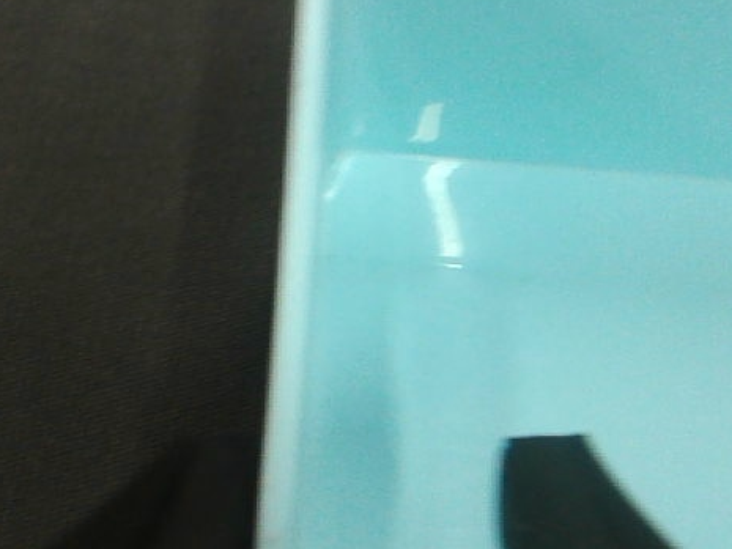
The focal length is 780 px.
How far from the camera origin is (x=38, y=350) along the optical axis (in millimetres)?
204

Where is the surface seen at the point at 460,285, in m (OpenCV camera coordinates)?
(0.027, 0.003, 0.219)

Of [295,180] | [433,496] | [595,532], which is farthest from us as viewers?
[433,496]

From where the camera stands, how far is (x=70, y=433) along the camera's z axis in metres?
0.20

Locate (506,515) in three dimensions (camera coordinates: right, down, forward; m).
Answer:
(0.018, 0.031, 0.101)

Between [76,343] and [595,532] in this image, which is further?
[76,343]

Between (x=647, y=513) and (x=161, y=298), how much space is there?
142mm

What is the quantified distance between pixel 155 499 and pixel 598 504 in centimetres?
4.8

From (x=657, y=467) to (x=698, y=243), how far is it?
6.7 centimetres

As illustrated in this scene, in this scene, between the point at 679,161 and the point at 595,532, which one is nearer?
the point at 595,532

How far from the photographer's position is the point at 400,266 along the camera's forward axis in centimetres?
22.0

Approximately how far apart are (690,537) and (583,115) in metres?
0.12

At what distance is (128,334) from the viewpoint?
0.680 feet

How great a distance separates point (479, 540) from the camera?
203 millimetres

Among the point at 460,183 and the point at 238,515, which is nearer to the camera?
the point at 238,515

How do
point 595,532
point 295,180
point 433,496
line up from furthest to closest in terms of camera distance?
1. point 433,496
2. point 295,180
3. point 595,532

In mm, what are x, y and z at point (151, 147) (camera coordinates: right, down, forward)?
(-61, -36, 223)

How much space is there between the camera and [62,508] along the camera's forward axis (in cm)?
19.3

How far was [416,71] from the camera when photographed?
20.1 centimetres

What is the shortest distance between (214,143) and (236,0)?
0.162 ft

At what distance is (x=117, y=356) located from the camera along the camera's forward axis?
205 millimetres

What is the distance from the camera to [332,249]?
0.22 metres
